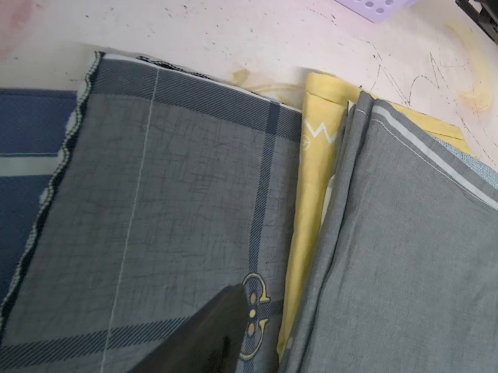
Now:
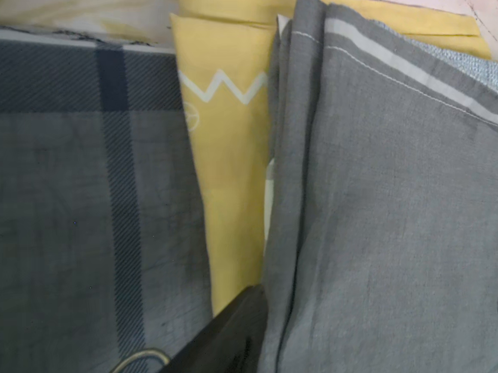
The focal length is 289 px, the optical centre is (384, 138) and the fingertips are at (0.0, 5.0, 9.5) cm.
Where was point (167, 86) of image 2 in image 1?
[293, 127]
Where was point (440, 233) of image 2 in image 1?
[423, 259]
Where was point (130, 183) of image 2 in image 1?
[267, 173]
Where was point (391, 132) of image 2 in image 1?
[398, 178]
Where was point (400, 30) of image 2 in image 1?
[414, 121]
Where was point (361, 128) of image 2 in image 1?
[381, 168]
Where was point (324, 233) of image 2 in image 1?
[354, 222]
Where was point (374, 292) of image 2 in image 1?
[378, 281]
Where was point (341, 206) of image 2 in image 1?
[366, 210]
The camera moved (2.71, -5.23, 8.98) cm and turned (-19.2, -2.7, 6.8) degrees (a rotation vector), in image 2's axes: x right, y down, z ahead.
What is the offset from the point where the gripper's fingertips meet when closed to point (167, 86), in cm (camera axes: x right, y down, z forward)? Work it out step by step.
In image 1: (293, 127)
Lens distortion: small
Without the rotation = (293, 127) rotated by (19.2, 2.7, -6.8) degrees = (296, 37)
Parallax in x = 296 - 167 = 129 px
Pixels from centre = 296 - 384 = -88 px
Depth = (focal length · move right - pixels from centre · move ahead) / parallax = (289 · 2.71 - (-88) · 8.98) / 129 = (783.19 - (-790.24)) / 129 = 1573.43 / 129 = 12.2 cm
Right of the camera ≈ -9.2 cm
Down from the camera ≈ -2.0 cm
From the fingertips = (right, down, depth) - fingertips = (-9.2, -2.0, 12.2) - (0.0, 5.0, 9.5) = (-9.2, -7.0, 2.7) cm
Would closing now pinch that exact spot? no
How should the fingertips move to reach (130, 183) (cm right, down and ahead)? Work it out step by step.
In image 1: (267, 173)
Lens distortion: small
Without the rotation = (267, 173) rotated by (19.2, 2.7, -6.8) degrees = (281, 88)
Parallax in x = 281 - 130 = 151 px
Pixels from centre = 281 - 384 = -103 px
Depth = (focal length · move right - pixels from centre · move ahead) / parallax = (289 · 2.71 - (-103) · 8.98) / 151 = (783.19 - (-924.94)) / 151 = 1708.13 / 151 = 11.3 cm
Right of the camera = (x - centre x) · depth / focal length = (130 - 384) · 11.3 / 289 = -9.9 cm
Down from the camera = (y - centre y) · depth / focal length = (183 - 138) · 11.3 / 289 = 1.8 cm
From the fingertips = (right, down, depth) - fingertips = (-9.9, 1.8, 11.3) - (0.0, 5.0, 9.5) = (-9.9, -3.2, 1.8) cm
Would closing now pinch that exact spot? no
